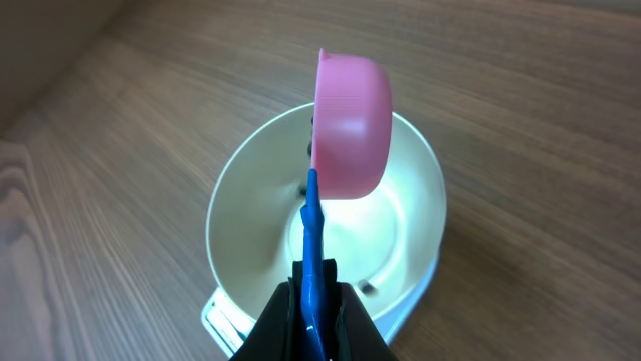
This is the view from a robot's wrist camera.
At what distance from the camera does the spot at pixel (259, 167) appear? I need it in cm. Roughly 27.5 centimeters.
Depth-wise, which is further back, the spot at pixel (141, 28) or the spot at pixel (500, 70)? The spot at pixel (141, 28).
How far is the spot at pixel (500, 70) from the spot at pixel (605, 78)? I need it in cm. Roughly 8.4 centimeters.
